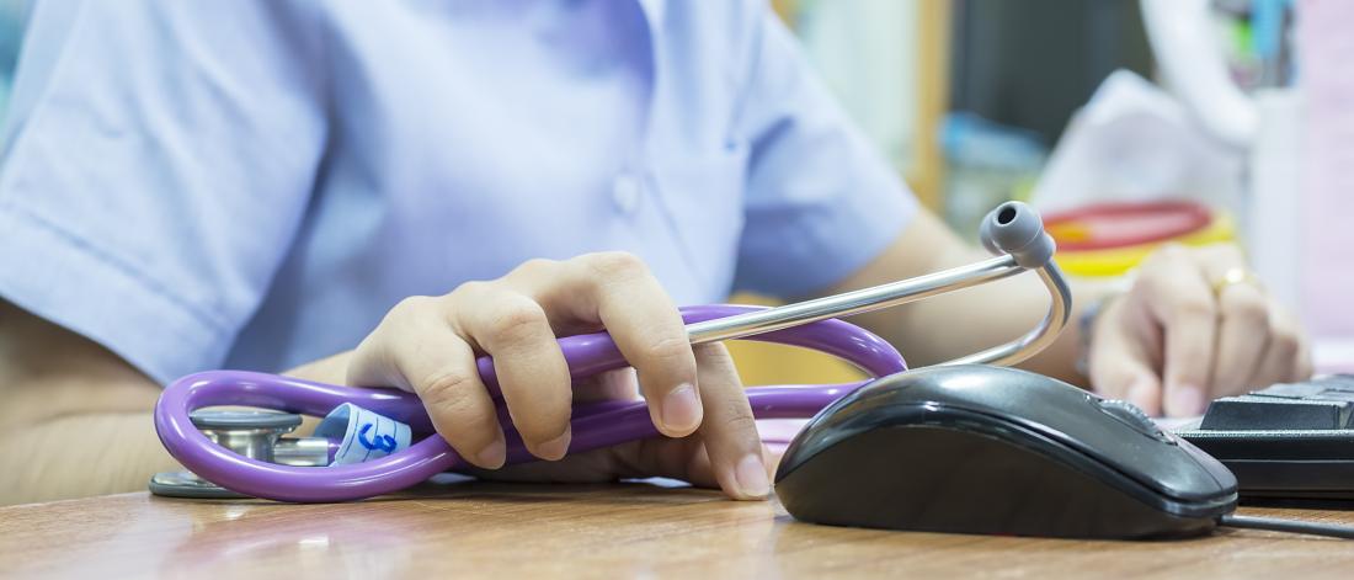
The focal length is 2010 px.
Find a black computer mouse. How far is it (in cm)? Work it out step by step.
Pixel: (1000, 462)
Edge pixels: (788, 450), (1235, 479)
Size in pixels = √((1235 - 788)² + (479 - 450)²) = 448 px
Actual size ≈ 10.2 cm
Distance from the camera = focal length · actual size / size in pixels = 2010 · 10.2 / 448 = 45.8 cm
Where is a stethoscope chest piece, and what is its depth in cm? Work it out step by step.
Pixel: (244, 443)
Edge pixels: (150, 479), (325, 440)
Size in pixels = √((325 - 150)² + (479 - 440)²) = 179 px
Actual size ≈ 4.8 cm
Distance from the camera = focal length · actual size / size in pixels = 2010 · 4.8 / 179 = 53.9 cm
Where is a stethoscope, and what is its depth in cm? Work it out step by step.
Pixel: (597, 426)
Edge pixels: (150, 487), (1065, 283)
Size in pixels = √((1065 - 150)² + (487 - 283)²) = 937 px
Actual size ≈ 25.0 cm
Distance from the camera = focal length · actual size / size in pixels = 2010 · 25.0 / 937 = 53.6 cm
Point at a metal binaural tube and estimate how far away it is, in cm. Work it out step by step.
Pixel: (852, 302)
Edge pixels: (687, 335), (1019, 267)
Size in pixels = √((1019 - 687)² + (335 - 267)²) = 339 px
Actual size ≈ 8.9 cm
Distance from the camera = focal length · actual size / size in pixels = 2010 · 8.9 / 339 = 52.8 cm
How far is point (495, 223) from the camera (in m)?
0.776
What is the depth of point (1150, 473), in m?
0.451
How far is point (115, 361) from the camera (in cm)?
69.0
